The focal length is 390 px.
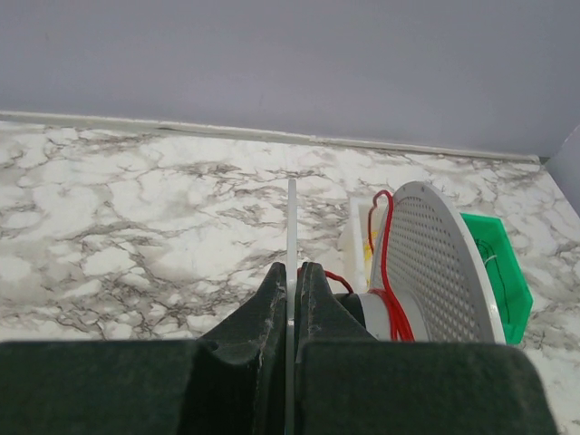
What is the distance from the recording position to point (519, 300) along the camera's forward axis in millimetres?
500

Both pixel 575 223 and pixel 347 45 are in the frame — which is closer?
pixel 347 45

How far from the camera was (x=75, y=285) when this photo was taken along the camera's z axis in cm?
48.2

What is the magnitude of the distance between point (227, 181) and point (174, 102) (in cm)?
16.9

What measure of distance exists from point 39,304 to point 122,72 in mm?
356

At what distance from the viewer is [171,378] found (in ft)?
0.107

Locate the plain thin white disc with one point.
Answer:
[291,217]

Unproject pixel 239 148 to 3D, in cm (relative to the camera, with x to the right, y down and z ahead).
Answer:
(-8.5, -11.9, 68.2)

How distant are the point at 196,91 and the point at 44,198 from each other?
0.273m

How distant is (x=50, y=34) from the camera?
563mm

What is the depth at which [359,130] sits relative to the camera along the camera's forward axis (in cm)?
75.3

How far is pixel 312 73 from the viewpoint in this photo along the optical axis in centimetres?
64.8

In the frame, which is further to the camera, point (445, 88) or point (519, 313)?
point (445, 88)

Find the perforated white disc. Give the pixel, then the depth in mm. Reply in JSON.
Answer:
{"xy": [443, 271], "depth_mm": 155}

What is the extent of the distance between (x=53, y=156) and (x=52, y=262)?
187 mm

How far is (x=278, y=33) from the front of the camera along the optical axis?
58.7 cm

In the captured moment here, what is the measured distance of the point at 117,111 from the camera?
67.1cm

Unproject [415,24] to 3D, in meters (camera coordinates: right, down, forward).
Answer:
(0.194, -0.298, 0.591)

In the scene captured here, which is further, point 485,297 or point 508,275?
point 508,275
